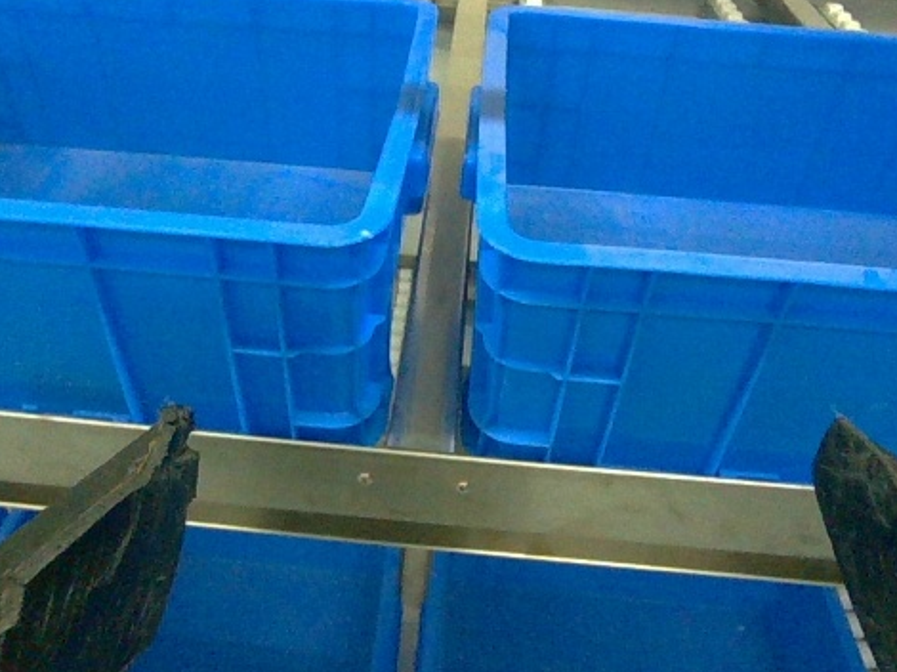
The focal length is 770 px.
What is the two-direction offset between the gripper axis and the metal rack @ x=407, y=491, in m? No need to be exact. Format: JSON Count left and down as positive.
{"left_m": 0.03, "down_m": 0.26}
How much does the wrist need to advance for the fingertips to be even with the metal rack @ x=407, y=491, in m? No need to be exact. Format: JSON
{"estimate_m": 0.25}
